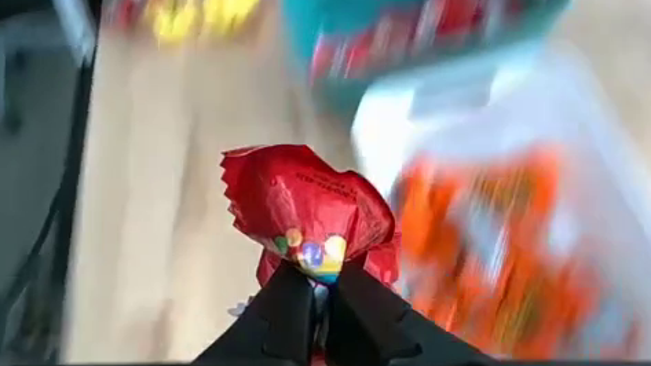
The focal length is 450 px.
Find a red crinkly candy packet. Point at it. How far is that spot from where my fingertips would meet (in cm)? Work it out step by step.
Where the fingertips would meet: at (322, 271), depth ≈ 10.9 cm
Red crinkly candy packet: at (311, 209), depth ≈ 9.6 cm
Forward = object depth − fingertip depth = 9.6 − 10.9 = -1.3 cm
Right of the fingertips ≈ -0.4 cm
Down from the fingertips ≈ -1.5 cm
Total distance = √(forward² + right² + down²) = √((-1.3)² + (-0.4)² + (-1.5)²) = 2.0 cm
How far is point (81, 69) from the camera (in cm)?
51.9
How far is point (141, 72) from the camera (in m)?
0.488
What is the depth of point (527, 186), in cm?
30.9
